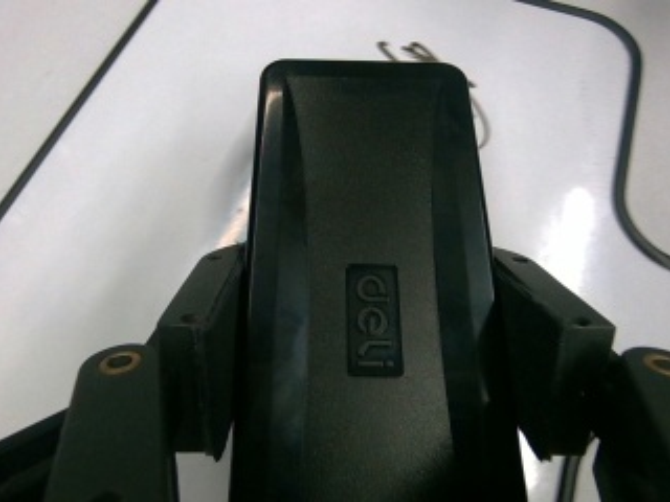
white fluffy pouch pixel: no white fluffy pouch visible
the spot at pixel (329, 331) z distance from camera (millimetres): 76
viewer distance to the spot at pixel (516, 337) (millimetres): 75
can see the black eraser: yes
